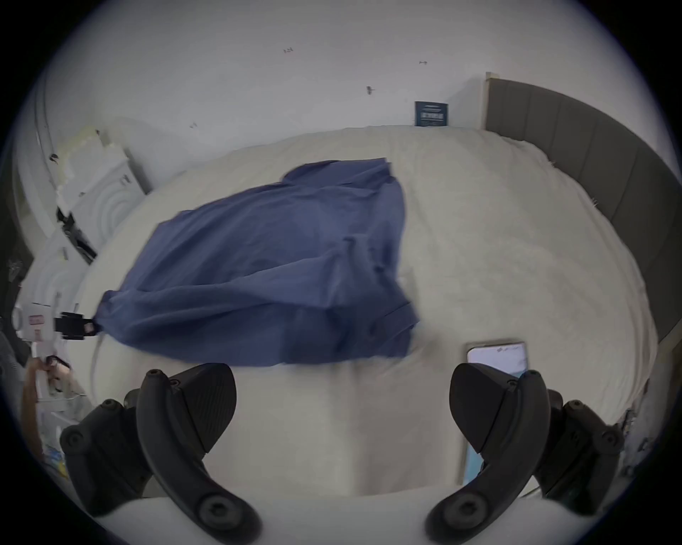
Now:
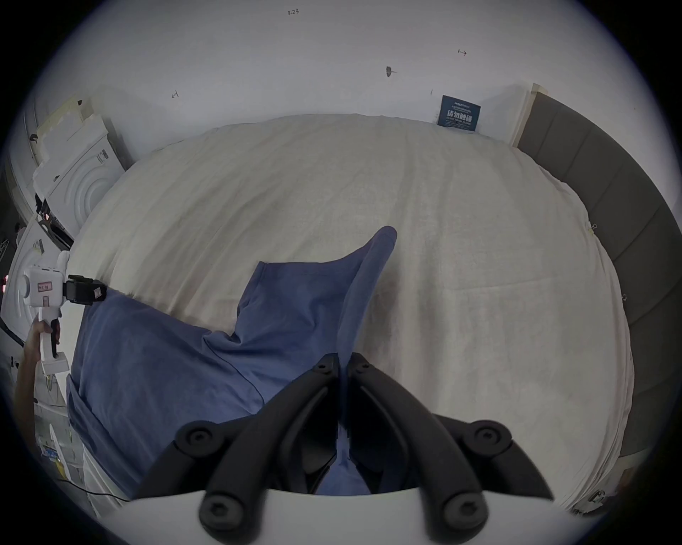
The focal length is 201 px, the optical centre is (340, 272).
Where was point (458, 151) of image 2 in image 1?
[429, 137]
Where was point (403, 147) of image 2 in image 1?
[387, 140]
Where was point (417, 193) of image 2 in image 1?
[399, 159]
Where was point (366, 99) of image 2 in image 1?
[355, 115]
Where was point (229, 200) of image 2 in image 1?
[269, 179]
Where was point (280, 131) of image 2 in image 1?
[293, 144]
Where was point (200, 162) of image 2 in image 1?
[232, 169]
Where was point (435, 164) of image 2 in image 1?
[411, 145]
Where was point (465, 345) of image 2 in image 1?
[446, 215]
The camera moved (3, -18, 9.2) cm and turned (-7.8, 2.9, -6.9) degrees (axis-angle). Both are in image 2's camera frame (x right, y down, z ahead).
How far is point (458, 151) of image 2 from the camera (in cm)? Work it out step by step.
Same point in image 1: (429, 137)
Lens distortion: too large to triangulate
Depth ≈ 39.7 cm
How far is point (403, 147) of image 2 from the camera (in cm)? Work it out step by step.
Same point in image 1: (387, 140)
Lens distortion: too large to triangulate
Depth ≈ 39.5 cm
